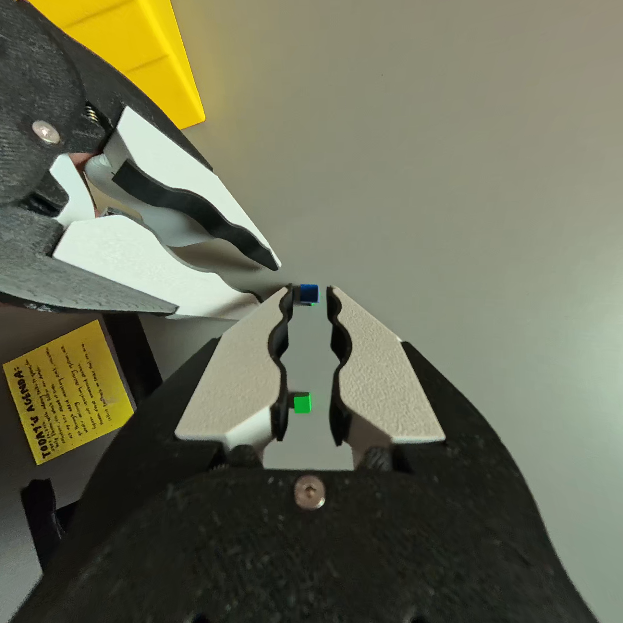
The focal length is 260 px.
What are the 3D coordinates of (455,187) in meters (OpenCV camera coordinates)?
(0.098, -0.085, 0.178)

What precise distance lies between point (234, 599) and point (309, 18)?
30.0 cm

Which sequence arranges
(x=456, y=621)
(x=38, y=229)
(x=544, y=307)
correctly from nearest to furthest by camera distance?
1. (x=456, y=621)
2. (x=38, y=229)
3. (x=544, y=307)

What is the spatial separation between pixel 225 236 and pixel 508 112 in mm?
207

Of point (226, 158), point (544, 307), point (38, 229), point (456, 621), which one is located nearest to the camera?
point (456, 621)

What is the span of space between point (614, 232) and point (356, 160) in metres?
0.174

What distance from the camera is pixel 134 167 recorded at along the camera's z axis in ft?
0.329

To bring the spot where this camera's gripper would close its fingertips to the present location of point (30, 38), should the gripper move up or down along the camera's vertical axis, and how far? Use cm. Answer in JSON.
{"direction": "up", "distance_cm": 6.7}

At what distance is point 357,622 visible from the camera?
0.036 m

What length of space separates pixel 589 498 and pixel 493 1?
33.5 cm

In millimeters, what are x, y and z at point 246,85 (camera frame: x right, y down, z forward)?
(-48, -166, 192)

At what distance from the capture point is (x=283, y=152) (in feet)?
0.614

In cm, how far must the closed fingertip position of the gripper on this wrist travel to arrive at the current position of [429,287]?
8.2

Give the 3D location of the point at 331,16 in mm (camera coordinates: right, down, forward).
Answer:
(15, -215, 191)

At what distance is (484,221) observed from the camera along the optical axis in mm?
175

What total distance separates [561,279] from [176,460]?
22.8 cm

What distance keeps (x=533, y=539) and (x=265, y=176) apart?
20.9 centimetres

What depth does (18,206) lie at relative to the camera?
76mm

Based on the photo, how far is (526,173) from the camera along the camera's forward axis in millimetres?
175

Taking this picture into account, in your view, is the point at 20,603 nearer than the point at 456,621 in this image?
No

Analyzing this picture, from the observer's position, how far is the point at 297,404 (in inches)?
6.53

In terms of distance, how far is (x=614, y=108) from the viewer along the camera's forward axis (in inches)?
6.82

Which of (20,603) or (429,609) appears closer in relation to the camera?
(429,609)

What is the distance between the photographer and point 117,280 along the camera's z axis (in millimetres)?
90

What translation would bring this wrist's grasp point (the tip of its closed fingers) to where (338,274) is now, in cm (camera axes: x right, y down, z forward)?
(1.9, -1.1, 2.7)

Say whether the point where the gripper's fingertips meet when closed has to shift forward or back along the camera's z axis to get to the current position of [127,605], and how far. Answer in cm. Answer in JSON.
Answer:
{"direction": "back", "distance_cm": 11.5}

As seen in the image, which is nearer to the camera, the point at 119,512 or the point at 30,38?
the point at 119,512
